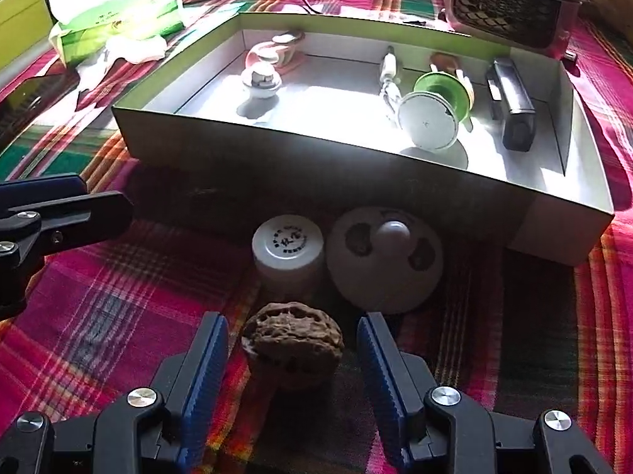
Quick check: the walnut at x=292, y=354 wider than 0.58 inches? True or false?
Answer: true
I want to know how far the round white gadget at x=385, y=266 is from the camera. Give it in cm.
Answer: 13.4 centimeters
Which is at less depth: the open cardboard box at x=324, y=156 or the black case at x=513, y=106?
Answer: the open cardboard box
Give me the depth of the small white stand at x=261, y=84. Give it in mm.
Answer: 227 millimeters
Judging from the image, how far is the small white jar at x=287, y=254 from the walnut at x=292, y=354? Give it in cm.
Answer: 4.3 centimeters
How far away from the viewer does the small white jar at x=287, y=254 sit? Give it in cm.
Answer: 14.0 centimeters
